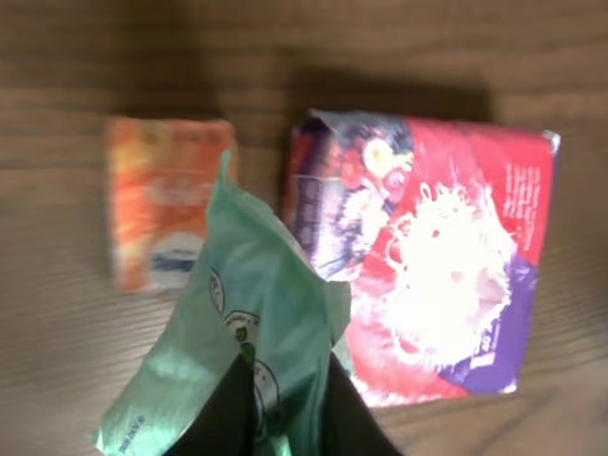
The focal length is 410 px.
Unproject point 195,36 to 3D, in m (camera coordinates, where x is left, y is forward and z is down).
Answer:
(0.052, 0.193, -0.091)

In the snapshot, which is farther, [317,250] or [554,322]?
[554,322]

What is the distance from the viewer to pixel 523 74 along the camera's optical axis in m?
0.250

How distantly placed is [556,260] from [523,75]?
12.0cm

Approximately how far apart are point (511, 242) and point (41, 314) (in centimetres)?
22.0

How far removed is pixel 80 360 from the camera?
0.197 metres

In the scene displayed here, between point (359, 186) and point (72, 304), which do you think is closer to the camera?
point (359, 186)

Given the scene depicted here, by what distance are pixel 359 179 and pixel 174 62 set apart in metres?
0.105

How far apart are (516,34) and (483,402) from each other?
0.229 metres

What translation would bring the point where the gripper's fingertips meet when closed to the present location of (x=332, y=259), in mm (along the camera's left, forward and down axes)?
(-18, 74, -21)

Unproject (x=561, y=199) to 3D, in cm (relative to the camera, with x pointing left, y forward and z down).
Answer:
(-16.4, 27.1, -1.8)

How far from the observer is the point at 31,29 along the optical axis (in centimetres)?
17.2

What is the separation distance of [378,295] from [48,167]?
15.8 cm

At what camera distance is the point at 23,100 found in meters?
0.175

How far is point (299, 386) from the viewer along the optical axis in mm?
86

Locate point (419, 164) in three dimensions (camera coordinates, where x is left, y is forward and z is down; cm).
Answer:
(-4.7, 17.3, -2.6)

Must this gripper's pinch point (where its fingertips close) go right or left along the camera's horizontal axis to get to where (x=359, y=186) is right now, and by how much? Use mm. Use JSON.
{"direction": "right", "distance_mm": 28}

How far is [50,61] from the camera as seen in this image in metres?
0.176

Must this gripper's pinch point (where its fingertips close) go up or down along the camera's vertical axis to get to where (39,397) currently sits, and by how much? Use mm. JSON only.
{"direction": "down", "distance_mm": 49}

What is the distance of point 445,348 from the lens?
18.4 cm

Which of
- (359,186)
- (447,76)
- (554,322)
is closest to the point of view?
(359,186)

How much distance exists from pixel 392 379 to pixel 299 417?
113 mm

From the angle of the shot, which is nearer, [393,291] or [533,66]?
[393,291]

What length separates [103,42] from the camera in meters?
0.181

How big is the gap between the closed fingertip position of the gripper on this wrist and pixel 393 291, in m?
0.093

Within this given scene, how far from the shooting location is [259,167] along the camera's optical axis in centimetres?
21.1

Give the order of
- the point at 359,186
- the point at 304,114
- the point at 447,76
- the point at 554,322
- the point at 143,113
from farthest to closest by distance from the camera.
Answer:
the point at 554,322
the point at 447,76
the point at 304,114
the point at 143,113
the point at 359,186
